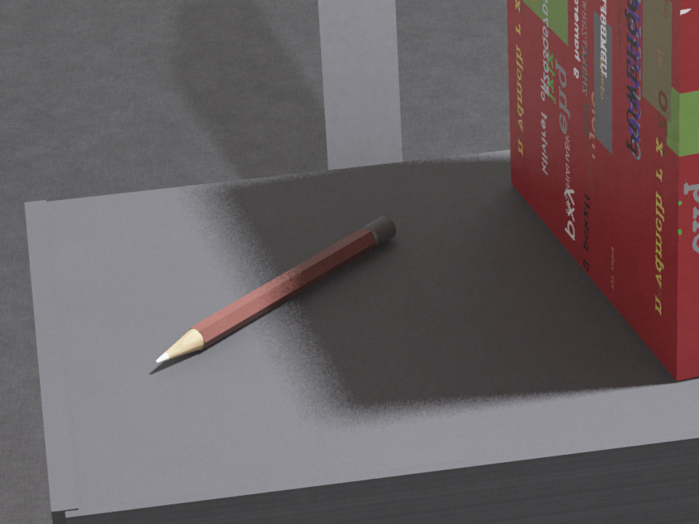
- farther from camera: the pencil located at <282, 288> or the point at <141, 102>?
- the point at <141, 102>
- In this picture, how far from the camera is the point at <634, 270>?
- 82.5 cm
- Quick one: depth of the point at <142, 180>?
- 430.3 cm
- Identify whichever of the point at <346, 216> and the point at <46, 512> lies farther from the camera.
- the point at <46, 512>
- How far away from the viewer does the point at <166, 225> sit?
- 92.6 cm
